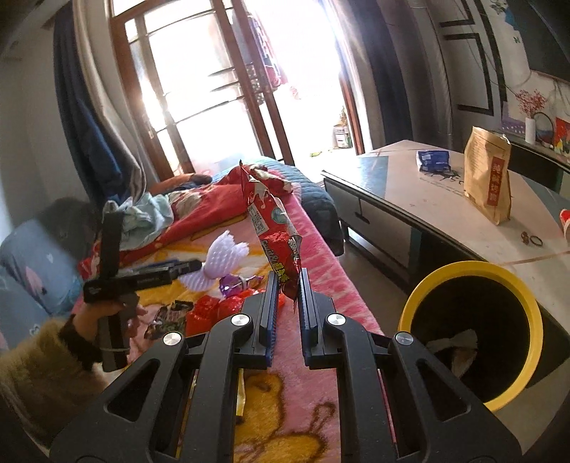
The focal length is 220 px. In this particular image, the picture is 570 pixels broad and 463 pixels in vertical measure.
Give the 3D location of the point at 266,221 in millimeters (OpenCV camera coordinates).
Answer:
(-12, -4, 141)

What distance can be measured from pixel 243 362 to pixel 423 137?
233.3 cm

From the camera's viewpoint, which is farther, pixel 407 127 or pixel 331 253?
pixel 407 127

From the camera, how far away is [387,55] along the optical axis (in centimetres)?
127.8

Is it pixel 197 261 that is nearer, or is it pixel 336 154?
pixel 197 261

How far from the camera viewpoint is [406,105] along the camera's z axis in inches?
60.95

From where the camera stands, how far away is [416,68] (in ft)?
4.376

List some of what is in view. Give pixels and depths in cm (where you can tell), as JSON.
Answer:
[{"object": "low table", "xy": [445, 213], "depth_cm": 54.1}, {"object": "brown paper bag", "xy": [488, 177]}, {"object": "blue packet", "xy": [432, 160], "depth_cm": 76.4}, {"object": "yellow trash bin", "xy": [473, 335]}, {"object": "red snack wrapper", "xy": [274, 234], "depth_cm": 13.3}]

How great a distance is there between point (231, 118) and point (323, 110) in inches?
58.45

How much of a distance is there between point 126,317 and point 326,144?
305.0 centimetres

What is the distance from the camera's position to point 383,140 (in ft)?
5.353

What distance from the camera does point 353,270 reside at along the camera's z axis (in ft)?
3.489

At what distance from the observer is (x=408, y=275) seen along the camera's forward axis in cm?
74.4

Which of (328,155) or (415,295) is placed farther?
(328,155)

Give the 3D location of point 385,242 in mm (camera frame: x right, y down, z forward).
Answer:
(407, 64, 820)

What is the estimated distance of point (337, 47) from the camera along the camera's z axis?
1.351 metres

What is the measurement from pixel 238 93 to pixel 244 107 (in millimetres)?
129

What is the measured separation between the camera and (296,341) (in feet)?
0.802
